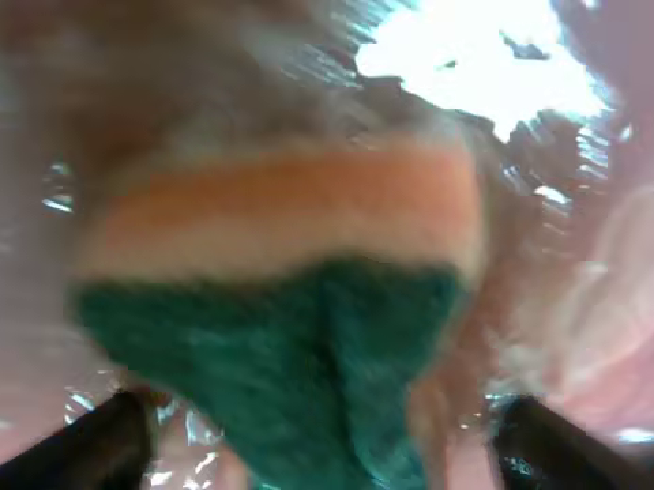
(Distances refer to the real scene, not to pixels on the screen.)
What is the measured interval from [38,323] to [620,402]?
0.12 m

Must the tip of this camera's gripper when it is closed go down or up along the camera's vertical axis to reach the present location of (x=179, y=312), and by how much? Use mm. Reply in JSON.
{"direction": "up", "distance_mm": 24}

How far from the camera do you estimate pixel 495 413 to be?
0.308 ft

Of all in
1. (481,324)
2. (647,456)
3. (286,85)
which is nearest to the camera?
(286,85)

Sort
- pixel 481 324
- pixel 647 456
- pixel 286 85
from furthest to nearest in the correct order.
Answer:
pixel 647 456 > pixel 481 324 > pixel 286 85

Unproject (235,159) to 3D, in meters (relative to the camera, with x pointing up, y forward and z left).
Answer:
(0.012, 0.064, 0.013)

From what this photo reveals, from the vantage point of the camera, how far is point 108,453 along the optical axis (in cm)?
7.4

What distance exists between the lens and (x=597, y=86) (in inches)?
2.33

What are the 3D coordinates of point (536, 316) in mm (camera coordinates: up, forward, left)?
(-14, 84, -40)

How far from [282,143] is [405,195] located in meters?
0.02

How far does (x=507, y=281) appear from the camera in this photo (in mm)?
78

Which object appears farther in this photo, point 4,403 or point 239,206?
point 4,403

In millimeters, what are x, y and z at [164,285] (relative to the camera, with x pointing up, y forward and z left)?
(-6, 66, 24)

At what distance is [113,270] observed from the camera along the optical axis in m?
0.07

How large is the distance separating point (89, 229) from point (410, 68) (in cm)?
5.2

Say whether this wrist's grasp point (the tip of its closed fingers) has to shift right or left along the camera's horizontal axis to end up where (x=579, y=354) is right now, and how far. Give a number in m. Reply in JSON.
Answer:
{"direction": "right", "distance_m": 0.053}

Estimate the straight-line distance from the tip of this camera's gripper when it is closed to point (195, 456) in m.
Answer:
0.04

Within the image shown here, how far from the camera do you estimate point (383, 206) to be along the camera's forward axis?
0.07m

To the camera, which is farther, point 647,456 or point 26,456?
point 647,456

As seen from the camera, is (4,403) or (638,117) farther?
(4,403)

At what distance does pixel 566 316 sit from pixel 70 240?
0.09 m

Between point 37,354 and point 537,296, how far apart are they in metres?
0.09

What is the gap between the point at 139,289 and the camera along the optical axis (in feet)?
0.22

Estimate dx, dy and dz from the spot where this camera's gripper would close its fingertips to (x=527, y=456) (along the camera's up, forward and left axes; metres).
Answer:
(-0.004, -0.017, -0.037)

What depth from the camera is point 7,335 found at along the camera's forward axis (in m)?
0.08

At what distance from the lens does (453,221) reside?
0.07m
